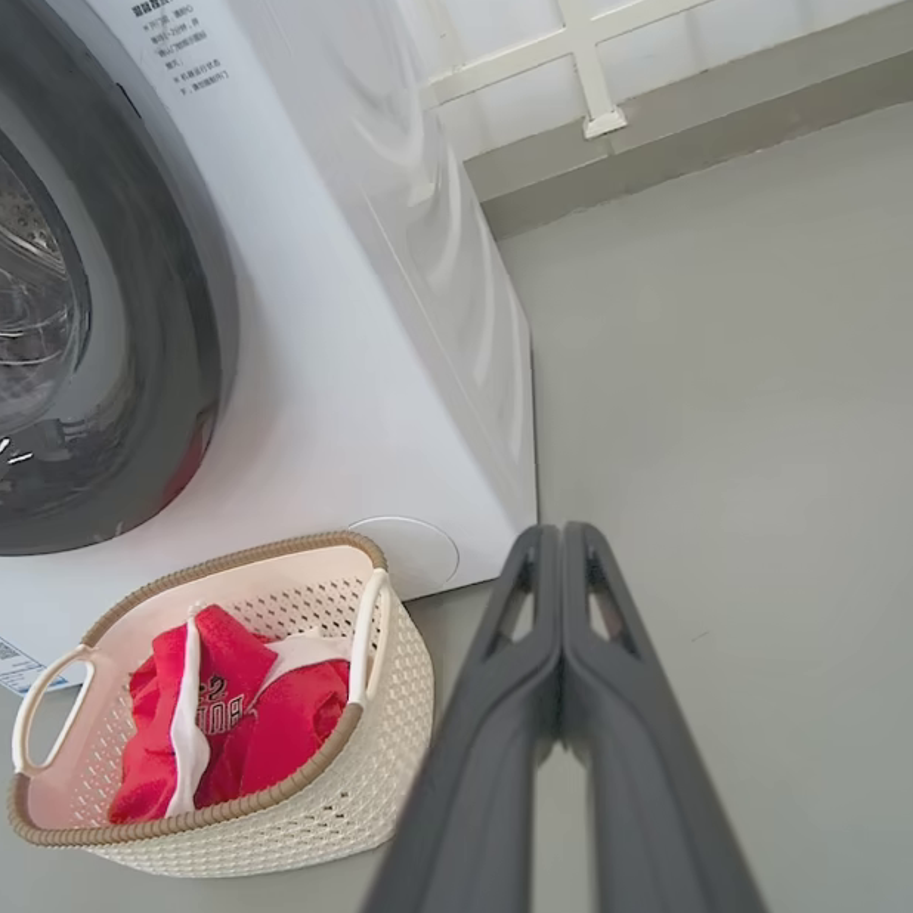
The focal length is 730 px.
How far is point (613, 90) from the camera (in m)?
1.390
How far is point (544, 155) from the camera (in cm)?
130.7
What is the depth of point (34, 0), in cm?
34.1
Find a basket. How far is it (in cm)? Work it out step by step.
Pixel: (291, 585)
Endpoints: (182, 571), (250, 874)
Apparent size = √((250 - 182)² + (874 - 571)²) = 311 px
Real size ≈ 26.4 cm
Depth = focal length · real size / apparent size = 730 · 26.4 / 311 = 62.0 cm
